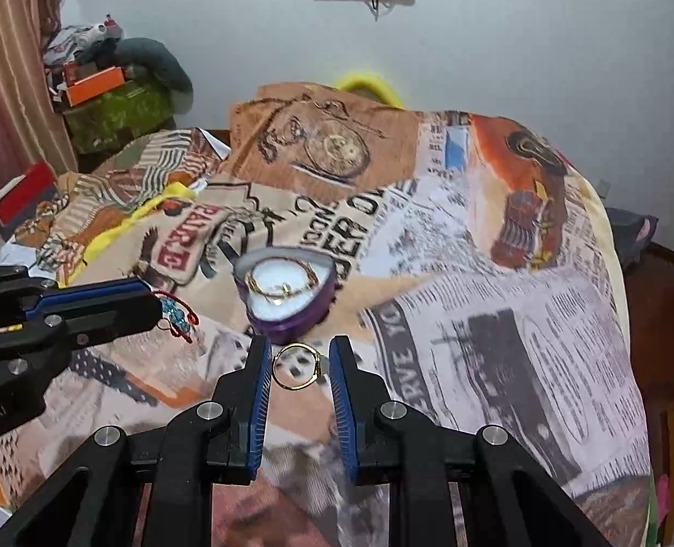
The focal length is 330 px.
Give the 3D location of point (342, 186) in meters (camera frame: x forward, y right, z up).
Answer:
(0.574, 0.012, 0.152)

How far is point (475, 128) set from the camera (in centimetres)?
66.4

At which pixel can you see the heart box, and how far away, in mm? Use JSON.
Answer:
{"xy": [287, 297], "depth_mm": 304}

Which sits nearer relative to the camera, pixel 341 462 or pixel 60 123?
pixel 341 462

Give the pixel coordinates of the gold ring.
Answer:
[296,366]

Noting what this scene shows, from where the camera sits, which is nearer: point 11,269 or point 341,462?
point 11,269

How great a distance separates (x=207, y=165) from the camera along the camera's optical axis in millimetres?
933

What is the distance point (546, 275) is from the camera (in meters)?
0.34

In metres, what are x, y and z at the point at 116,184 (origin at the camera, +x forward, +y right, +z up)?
(0.860, -0.686, 0.283)

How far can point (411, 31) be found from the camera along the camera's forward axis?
103.8 cm

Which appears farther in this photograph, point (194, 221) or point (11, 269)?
point (194, 221)

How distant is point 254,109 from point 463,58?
97.5cm

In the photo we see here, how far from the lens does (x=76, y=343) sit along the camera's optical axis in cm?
9.1

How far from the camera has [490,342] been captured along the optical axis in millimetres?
261

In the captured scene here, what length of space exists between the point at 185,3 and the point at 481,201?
160.6 cm

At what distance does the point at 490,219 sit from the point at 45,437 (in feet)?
1.89

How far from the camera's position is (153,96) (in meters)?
1.33

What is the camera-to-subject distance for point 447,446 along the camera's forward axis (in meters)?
0.07

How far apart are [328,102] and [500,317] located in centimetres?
55.2
